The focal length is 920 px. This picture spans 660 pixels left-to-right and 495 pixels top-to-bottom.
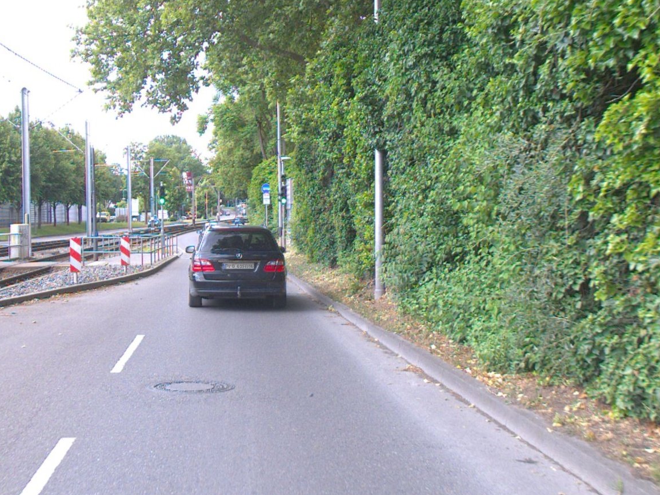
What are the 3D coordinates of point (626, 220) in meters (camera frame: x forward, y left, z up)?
(6.13, -1.90, 0.16)

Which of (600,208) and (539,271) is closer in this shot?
(600,208)

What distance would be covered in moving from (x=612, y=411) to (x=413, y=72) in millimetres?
6645

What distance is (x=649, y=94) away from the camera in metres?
5.31

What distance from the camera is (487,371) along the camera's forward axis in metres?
8.77

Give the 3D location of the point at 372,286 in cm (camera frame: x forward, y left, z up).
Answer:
(1725, -77, -68)

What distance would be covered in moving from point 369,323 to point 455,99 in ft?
13.4

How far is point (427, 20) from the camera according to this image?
12.1m

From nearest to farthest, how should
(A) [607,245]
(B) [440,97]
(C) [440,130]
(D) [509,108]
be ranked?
1. (A) [607,245]
2. (D) [509,108]
3. (B) [440,97]
4. (C) [440,130]

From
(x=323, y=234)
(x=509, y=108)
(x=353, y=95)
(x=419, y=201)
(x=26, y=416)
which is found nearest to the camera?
(x=26, y=416)

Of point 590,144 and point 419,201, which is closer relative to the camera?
point 590,144

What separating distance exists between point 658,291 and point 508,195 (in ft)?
7.36

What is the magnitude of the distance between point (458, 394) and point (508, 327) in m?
1.01

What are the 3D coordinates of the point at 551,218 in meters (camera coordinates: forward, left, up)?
(7.17, -1.67, 0.21)

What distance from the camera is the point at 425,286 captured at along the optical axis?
1198cm

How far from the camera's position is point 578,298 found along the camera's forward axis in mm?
7232

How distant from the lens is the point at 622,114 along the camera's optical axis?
5682 mm

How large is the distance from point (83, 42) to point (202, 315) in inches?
577

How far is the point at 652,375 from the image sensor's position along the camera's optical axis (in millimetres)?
6011

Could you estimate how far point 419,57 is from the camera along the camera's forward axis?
12319mm

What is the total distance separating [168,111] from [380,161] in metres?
12.2

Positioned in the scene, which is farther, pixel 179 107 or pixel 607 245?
pixel 179 107

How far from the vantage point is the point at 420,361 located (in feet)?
34.0
